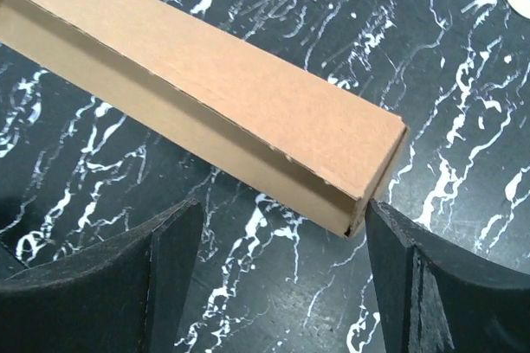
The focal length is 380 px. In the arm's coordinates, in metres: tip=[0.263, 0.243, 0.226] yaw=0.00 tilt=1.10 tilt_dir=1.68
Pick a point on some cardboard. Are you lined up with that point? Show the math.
Cardboard: at (304, 141)
Going straight down, the gripper lands at: (335, 229)
Gap right in the image ≈ 0.009 m (measured in the arm's xy plane; from this camera angle, the point appears left of the landing spot)
Gap up in the image ≈ 0.026 m
Image right, in the arm's axes = (cos(yaw), sin(yaw)) = (cos(0.00), sin(0.00)) = (1.000, 0.000)
Image up, in the arm's axes = (-sin(yaw), cos(yaw)) = (0.000, 1.000)
Move = gap right * image right + gap up * image up = 0.009 * (1.000, 0.000) + 0.026 * (0.000, 1.000) = (0.009, 0.026) m
Goal = tip + move = (0.263, 0.243) + (0.009, 0.026) = (0.272, 0.269) m
Length of the move = sqrt(0.009^2 + 0.026^2) = 0.028 m
Lined up (within 0.02 m)? 0.028 >= 0.02, so no
